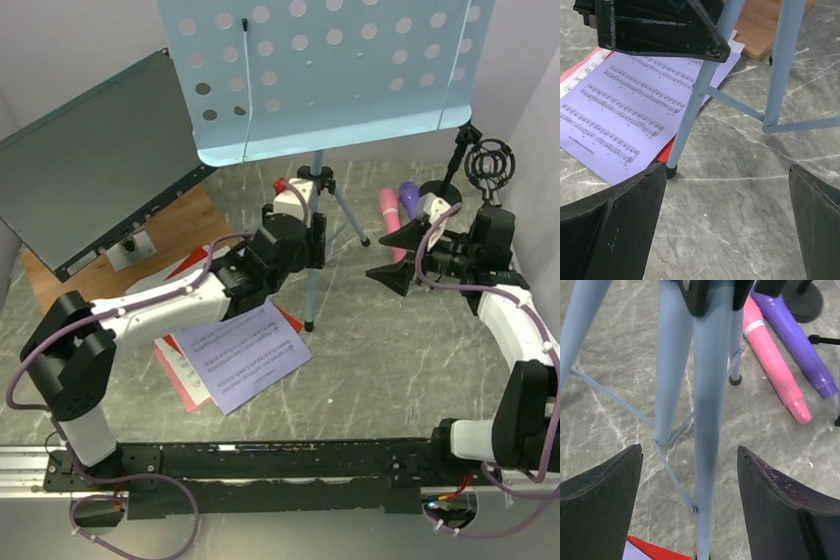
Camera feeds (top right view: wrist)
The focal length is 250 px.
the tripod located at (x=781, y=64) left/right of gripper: right
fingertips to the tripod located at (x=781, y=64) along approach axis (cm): 13
